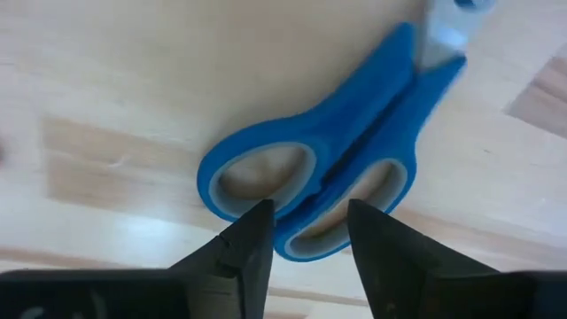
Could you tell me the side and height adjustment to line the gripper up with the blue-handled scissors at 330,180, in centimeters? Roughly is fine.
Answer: 1 centimetre right, then 1 centimetre up
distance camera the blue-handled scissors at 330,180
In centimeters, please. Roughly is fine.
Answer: 11 centimetres
